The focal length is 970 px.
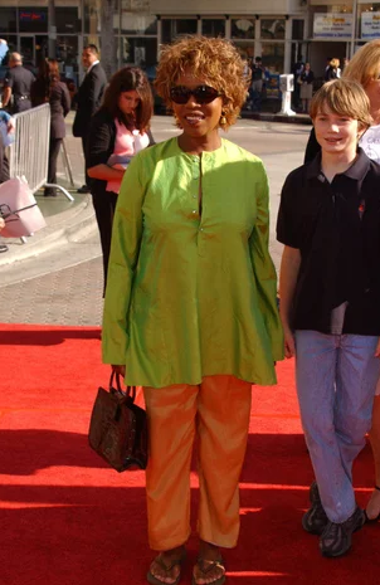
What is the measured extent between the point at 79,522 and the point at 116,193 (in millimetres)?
2972

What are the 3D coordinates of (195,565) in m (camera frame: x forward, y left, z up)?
(3.83, -0.02, -1.09)

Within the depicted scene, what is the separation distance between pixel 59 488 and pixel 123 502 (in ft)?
1.15

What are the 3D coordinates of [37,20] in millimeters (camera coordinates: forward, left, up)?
(44074, 6888, 12239)

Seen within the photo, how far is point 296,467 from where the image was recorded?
4963 mm

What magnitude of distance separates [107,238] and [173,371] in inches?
137

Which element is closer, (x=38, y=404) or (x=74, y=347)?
(x=38, y=404)

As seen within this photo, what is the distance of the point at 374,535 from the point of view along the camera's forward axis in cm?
422

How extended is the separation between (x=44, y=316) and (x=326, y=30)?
3193 cm

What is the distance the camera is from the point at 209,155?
3.62 meters

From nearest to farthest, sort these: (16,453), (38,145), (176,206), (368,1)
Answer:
(176,206) < (16,453) < (38,145) < (368,1)

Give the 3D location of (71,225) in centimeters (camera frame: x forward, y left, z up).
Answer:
(1149, 141, 79)

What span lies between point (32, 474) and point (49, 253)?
5.97 meters

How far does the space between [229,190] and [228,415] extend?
33.9 inches

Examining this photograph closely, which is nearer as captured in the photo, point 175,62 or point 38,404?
point 175,62

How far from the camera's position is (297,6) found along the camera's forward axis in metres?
38.4

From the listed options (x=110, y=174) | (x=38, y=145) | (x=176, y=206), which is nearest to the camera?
(x=176, y=206)

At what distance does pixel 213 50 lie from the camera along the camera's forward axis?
360 centimetres

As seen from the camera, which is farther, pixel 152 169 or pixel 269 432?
pixel 269 432

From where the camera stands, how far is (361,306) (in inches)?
148

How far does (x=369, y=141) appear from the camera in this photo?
181 inches

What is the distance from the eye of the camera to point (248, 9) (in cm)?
3899

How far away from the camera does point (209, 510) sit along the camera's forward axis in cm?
379
